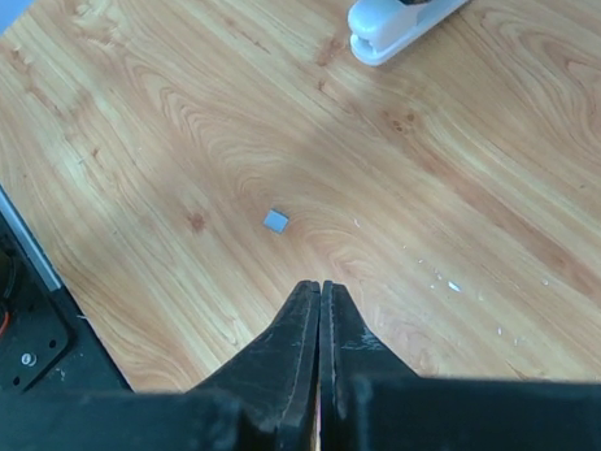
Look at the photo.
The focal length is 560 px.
* **range to the point at (384, 155):** 15.4in
* **the point at (310, 272) distance from viewpoint:** 15.1in
* **camera depth of the point at (426, 116):** 15.4in
